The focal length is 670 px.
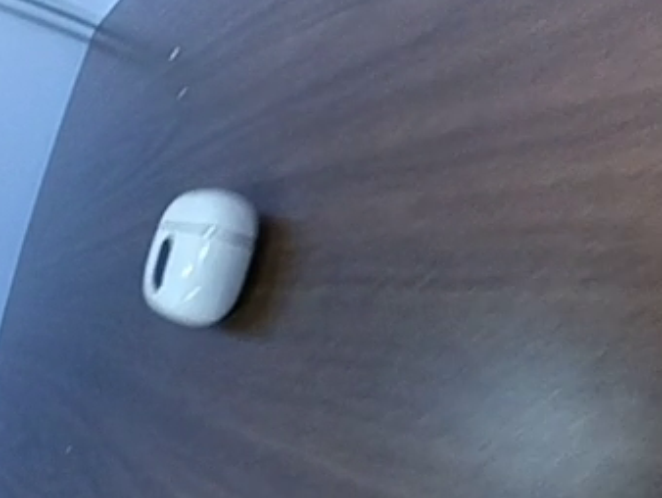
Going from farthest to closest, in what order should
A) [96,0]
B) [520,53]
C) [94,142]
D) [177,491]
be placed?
1. [96,0]
2. [94,142]
3. [177,491]
4. [520,53]

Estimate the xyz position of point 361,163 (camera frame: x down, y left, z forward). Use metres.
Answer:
(-0.024, -0.009, 0.187)

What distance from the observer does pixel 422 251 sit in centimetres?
15.5

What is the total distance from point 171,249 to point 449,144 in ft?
0.336

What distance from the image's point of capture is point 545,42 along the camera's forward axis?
0.143 m

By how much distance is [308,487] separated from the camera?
15.9 centimetres

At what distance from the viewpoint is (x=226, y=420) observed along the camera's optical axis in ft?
0.662

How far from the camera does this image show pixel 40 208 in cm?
62.0

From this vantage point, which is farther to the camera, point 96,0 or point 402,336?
point 96,0

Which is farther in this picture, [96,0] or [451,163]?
[96,0]

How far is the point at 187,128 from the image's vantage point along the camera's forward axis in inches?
12.54

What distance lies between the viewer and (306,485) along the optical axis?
6.30 inches

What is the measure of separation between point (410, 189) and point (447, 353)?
46mm

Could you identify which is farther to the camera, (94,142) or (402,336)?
(94,142)

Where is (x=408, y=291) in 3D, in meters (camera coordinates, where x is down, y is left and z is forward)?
(0.010, -0.018, 0.155)

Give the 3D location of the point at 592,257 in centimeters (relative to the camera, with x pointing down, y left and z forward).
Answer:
(0.1, -4.8, 11.7)

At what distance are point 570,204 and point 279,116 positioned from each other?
0.454 ft

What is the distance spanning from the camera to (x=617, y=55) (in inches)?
4.92

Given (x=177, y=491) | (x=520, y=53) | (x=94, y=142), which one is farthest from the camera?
(x=94, y=142)

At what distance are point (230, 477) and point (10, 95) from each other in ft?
2.197

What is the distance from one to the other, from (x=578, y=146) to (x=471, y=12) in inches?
2.36

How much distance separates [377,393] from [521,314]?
0.139 feet

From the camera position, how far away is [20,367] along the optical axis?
1.581 ft
